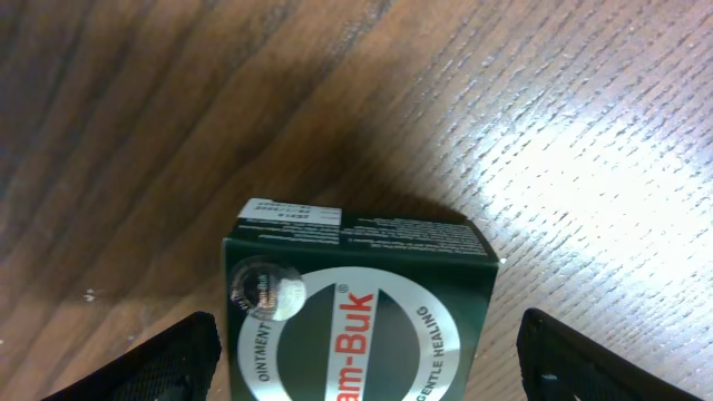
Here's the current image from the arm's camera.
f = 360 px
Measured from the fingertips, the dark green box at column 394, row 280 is 2 centimetres away.
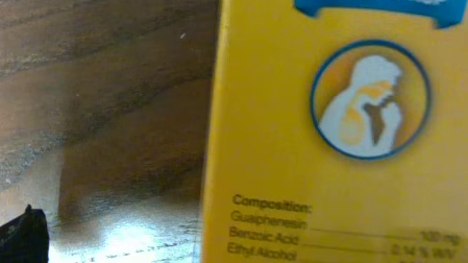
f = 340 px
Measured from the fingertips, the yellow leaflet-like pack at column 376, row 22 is 7 centimetres away.
